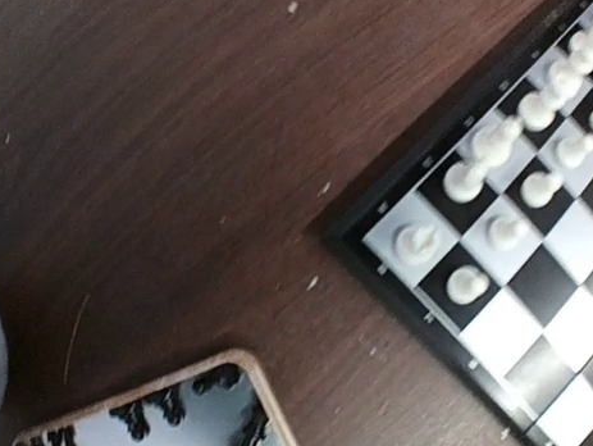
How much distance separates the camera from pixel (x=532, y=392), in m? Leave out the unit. 0.178
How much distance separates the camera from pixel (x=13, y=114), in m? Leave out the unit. 0.243
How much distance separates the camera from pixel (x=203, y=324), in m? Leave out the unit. 0.213
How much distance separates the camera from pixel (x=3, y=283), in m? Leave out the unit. 0.227
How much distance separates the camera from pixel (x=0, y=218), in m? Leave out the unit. 0.233
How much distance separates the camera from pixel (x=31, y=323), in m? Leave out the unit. 0.221
